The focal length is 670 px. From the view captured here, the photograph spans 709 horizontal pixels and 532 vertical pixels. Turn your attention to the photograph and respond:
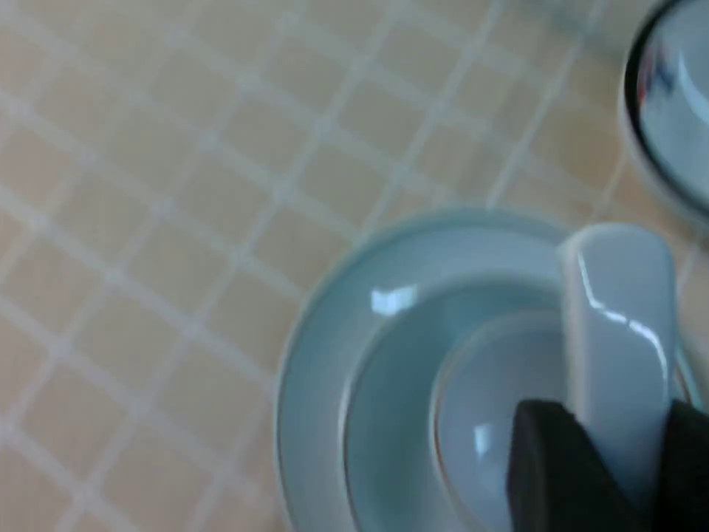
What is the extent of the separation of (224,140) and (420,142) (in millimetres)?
104

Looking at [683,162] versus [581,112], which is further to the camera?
[581,112]

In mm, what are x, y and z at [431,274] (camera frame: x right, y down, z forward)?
(36, 4, 315)

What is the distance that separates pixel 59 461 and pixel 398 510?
153 millimetres

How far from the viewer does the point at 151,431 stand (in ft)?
0.998

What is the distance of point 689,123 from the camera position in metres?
0.326

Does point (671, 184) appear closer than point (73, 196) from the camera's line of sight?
Yes

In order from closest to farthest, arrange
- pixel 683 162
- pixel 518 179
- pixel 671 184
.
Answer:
pixel 671 184
pixel 683 162
pixel 518 179

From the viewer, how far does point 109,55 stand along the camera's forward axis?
373 millimetres

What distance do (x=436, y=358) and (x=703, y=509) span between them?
0.198 meters

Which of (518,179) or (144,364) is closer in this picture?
(144,364)

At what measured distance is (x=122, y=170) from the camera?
352 mm

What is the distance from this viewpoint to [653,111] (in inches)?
12.14

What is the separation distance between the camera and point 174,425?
30.5 cm

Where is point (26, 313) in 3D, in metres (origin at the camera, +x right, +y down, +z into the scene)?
(-0.160, 0.023, 0.327)

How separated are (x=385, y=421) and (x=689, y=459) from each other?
201 millimetres

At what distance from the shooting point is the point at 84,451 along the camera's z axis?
30.2 centimetres

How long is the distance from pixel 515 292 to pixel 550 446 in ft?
0.618

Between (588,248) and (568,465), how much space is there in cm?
3.8

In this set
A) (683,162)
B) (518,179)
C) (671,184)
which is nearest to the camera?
(671,184)

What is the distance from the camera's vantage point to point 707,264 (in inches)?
12.83

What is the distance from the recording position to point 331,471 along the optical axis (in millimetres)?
285

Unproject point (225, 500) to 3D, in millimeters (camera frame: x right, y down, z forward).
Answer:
(-56, 102, 291)
